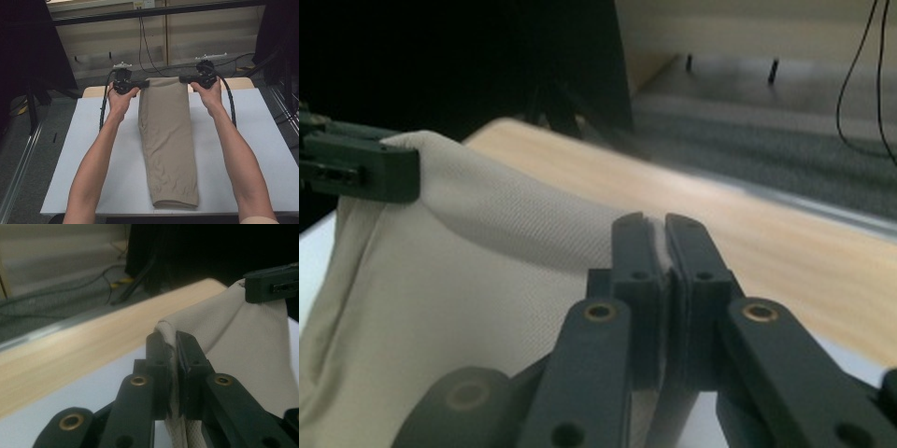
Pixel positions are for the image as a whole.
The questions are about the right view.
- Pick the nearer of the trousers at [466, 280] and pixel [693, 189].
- the trousers at [466, 280]
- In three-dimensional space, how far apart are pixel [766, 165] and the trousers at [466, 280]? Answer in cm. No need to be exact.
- About 129 cm apart.
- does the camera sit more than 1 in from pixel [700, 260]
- yes
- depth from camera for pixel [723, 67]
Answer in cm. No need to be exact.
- Roughly 179 cm from the viewpoint.
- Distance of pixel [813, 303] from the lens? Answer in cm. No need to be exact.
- Roughly 26 cm from the viewpoint.
